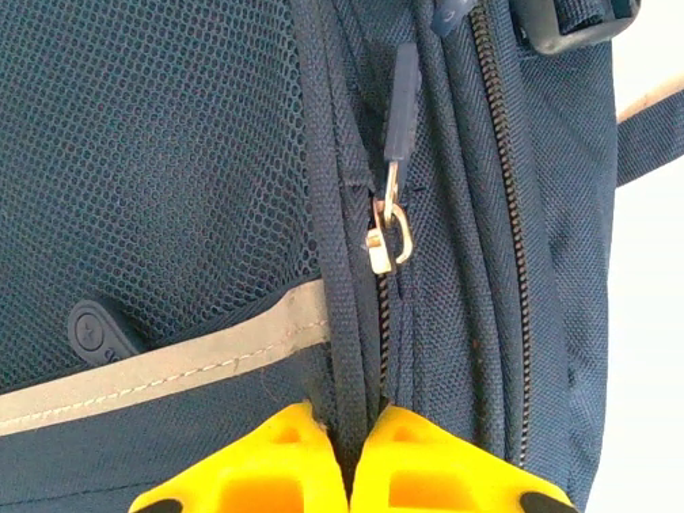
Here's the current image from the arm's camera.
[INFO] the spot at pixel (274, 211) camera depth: 9.4cm
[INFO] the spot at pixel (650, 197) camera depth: 22.1cm
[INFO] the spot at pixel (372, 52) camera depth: 11.1cm
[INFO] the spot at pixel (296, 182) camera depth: 9.0cm
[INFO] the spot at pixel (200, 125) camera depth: 10.4cm
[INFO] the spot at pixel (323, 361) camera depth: 8.8cm
